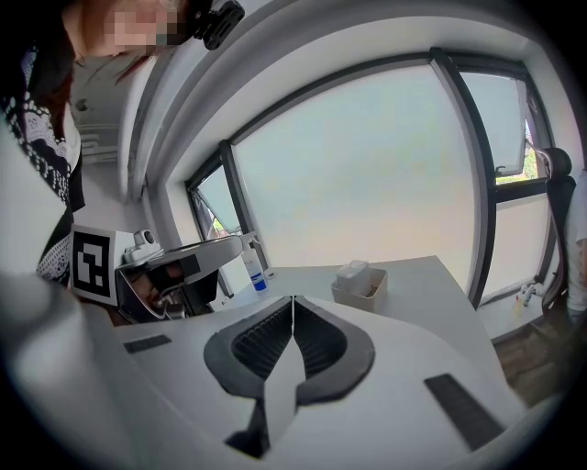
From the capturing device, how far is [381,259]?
771mm

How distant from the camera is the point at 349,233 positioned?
0.826 meters

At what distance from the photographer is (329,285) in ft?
1.461

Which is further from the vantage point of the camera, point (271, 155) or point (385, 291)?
point (271, 155)

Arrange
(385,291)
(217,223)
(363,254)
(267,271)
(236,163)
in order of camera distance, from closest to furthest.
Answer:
1. (385,291)
2. (267,271)
3. (363,254)
4. (236,163)
5. (217,223)

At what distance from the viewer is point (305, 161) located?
2.688ft

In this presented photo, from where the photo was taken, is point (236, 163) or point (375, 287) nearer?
point (375, 287)

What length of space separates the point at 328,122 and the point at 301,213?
602 millimetres

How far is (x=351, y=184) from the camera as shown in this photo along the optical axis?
2.435 feet

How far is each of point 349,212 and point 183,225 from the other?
1698 mm

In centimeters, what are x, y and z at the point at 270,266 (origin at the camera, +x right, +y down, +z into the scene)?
(-21.9, 30.3, 120.0)

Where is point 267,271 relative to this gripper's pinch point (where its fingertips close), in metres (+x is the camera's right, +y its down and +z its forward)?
(-0.133, 0.145, 0.582)

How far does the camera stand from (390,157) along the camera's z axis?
1.974ft

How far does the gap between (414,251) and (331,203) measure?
58.0 centimetres

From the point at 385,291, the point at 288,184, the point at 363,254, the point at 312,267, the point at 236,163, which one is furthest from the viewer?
the point at 236,163

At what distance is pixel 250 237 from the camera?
19.76 inches

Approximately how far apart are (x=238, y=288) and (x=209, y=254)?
172.8 cm

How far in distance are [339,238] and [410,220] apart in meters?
0.432

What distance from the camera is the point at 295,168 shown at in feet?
2.834

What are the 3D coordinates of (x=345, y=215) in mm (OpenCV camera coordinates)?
(306, -105, 808)

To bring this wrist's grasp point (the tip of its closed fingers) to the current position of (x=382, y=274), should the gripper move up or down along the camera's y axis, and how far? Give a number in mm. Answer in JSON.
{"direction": "down", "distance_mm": 62}

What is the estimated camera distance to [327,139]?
0.719 m

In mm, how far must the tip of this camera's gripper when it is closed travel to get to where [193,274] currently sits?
89

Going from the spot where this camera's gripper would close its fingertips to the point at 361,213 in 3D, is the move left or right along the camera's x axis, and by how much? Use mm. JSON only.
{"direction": "right", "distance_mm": 399}

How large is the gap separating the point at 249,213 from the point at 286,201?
35.2cm

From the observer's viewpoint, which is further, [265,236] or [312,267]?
[265,236]

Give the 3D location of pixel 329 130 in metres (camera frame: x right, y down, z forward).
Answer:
(0.207, -0.602, 0.699)
